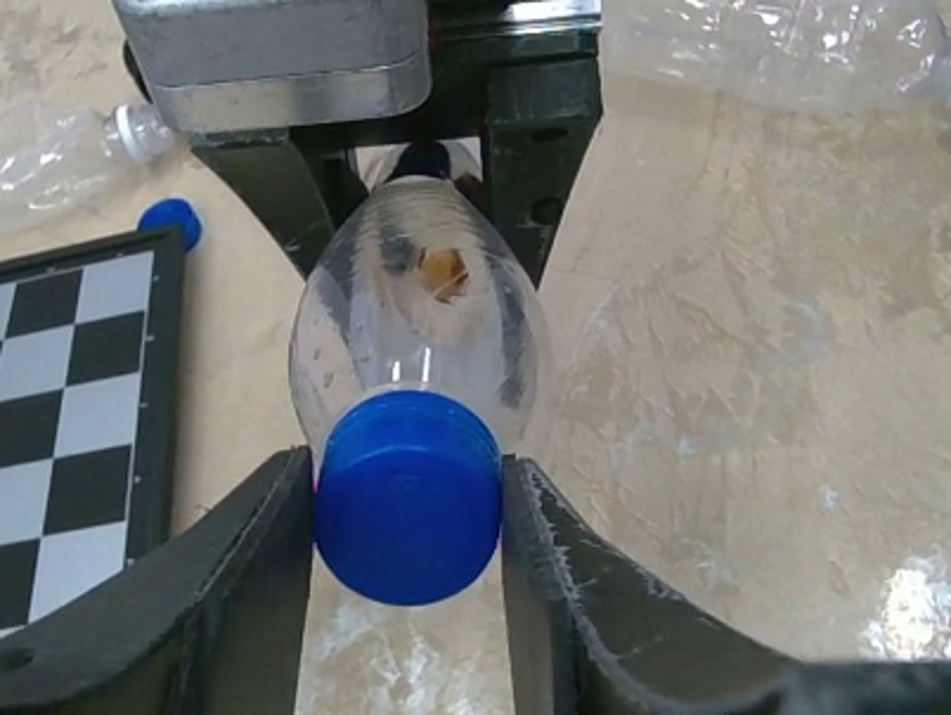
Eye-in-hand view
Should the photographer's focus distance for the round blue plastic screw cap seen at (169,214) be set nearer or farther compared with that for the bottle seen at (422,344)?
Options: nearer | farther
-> farther
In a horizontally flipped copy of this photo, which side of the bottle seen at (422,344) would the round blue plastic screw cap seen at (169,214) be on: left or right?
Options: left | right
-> right
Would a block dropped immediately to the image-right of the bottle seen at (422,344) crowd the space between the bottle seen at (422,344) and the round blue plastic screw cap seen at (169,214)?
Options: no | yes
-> no
